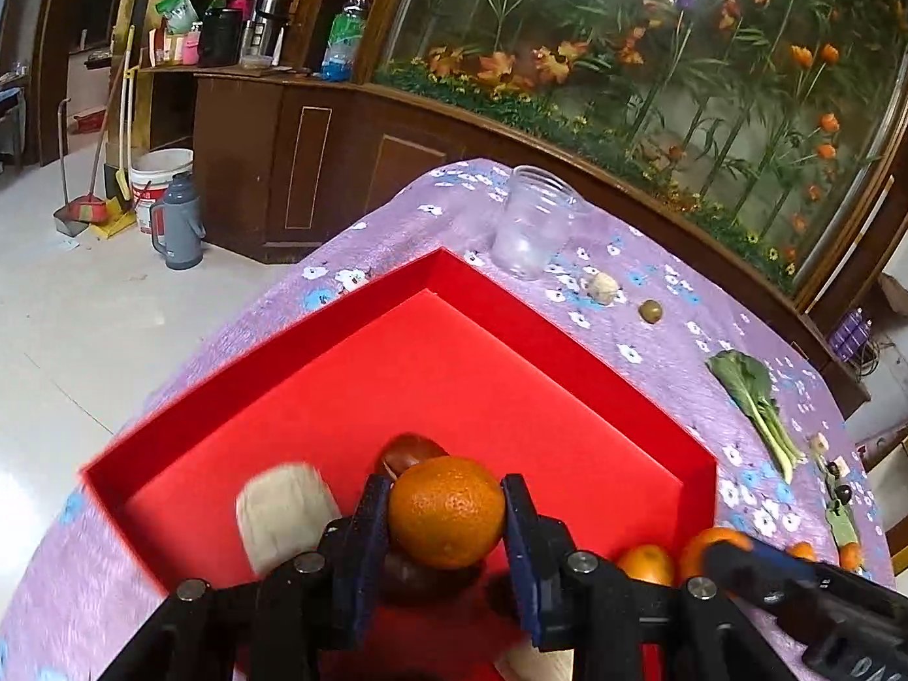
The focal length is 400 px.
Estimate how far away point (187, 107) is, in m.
1.26
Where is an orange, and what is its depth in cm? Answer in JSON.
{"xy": [445, 504], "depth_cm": 10.0}
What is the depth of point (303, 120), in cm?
106.6
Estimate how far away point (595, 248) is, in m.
0.47
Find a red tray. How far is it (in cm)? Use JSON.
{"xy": [434, 351], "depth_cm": 23.4}
